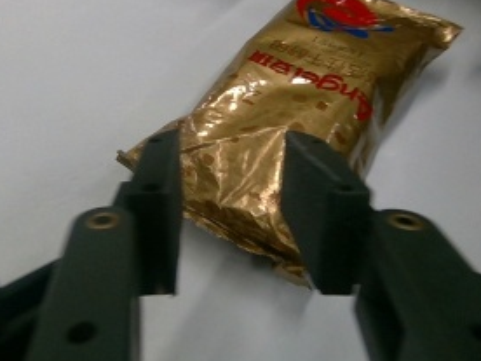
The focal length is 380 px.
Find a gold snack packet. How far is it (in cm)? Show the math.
Position in the image: (319, 75)
Edge pixels: (232, 62), (372, 153)
Size in the image = sqrt((372 - 232)^2 + (153 - 62)^2) = 167 px
Physical size: about 7.9 cm
Distance = focal length * physical size / size in the image = 380 * 7.9 / 167 = 18.0 cm
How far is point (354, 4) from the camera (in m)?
0.212
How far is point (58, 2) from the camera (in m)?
0.260
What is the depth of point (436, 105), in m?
0.212
